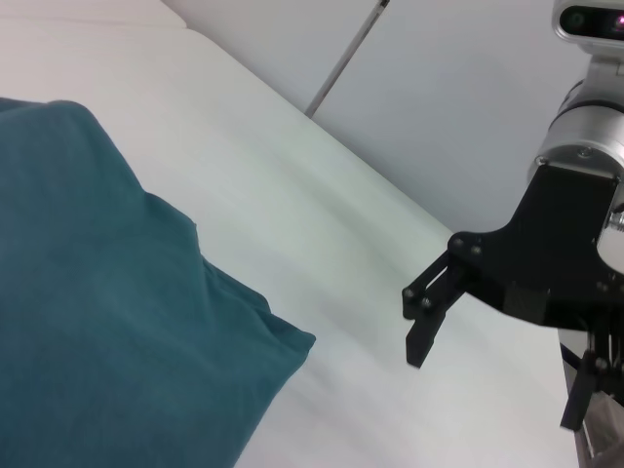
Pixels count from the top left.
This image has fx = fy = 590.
1. With the shirt located at (x=98, y=323) as zero, what's the depth of point (x=395, y=379)? No need to be exact. Reply in plain English.
by 169 millimetres
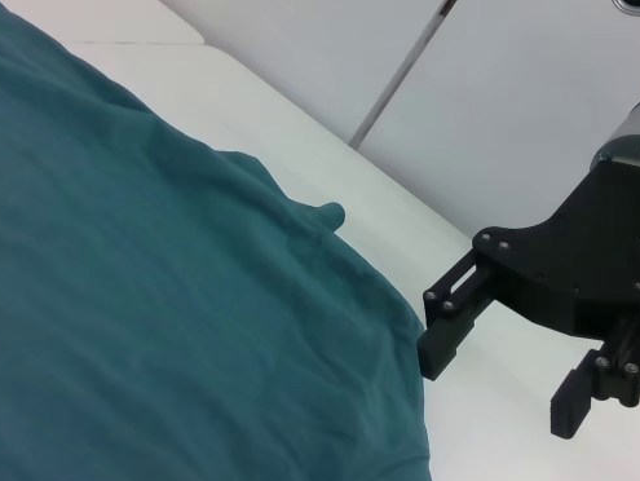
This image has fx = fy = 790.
2. With point (x=38, y=322) as zero, what's the depth of point (x=223, y=167)? No need to be exact. Reply in plain English.
by 176 millimetres
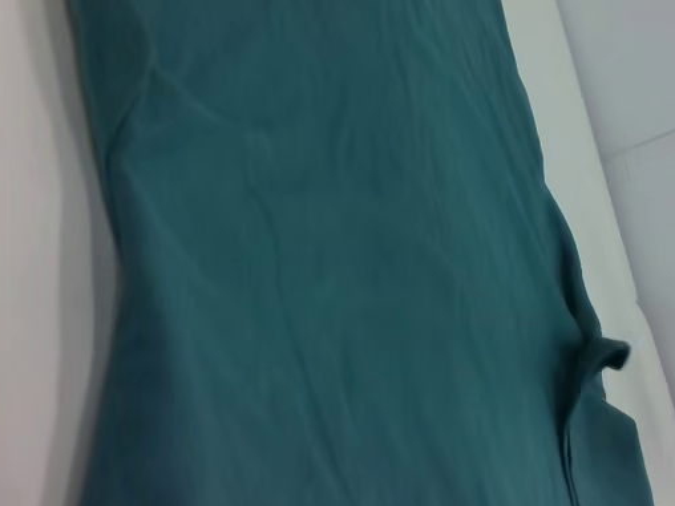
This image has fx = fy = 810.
3. With the shirt located at (x=343, y=271) as zero, what's the depth of point (x=496, y=419)? No need to be exact. Reply in plain English.
by 85 millimetres
